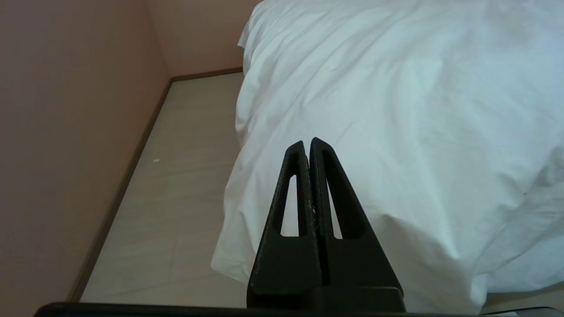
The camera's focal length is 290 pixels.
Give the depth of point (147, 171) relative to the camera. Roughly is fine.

In this image, the depth of point (147, 171) is roughly 1340 millimetres.

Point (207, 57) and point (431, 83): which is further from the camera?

Of point (207, 57) and point (431, 83), the camera is farther from point (207, 57).

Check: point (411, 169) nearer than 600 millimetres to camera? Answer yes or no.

yes

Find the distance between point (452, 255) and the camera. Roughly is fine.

From the viewpoint of this photo, point (452, 255) is 292 millimetres away.

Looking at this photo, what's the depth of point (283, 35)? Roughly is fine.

The camera is separated from point (283, 35) by 798 millimetres.

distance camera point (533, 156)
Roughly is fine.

The range from the camera to point (533, 156) is 294 millimetres.

